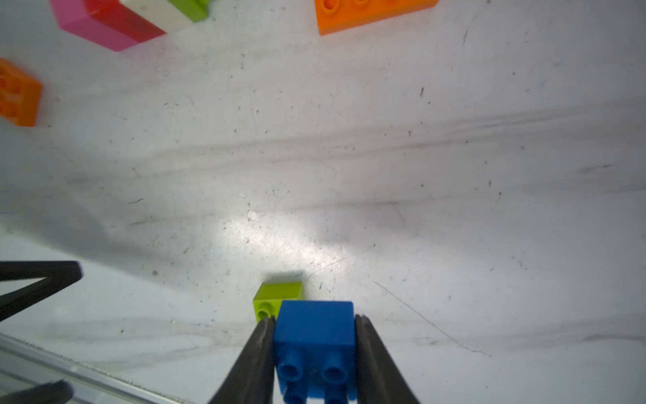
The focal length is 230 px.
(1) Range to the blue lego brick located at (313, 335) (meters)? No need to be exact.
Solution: Estimated at 0.08m.
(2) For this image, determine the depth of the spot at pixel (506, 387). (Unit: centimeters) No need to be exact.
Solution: It's about 16cm away.
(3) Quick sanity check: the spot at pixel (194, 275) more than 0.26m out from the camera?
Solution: No.
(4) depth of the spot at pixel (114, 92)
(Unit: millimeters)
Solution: Roughly 151mm from the viewpoint.
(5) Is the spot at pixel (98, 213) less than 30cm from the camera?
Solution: Yes.
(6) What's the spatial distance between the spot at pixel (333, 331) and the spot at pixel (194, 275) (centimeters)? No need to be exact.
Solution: Close to 13cm.
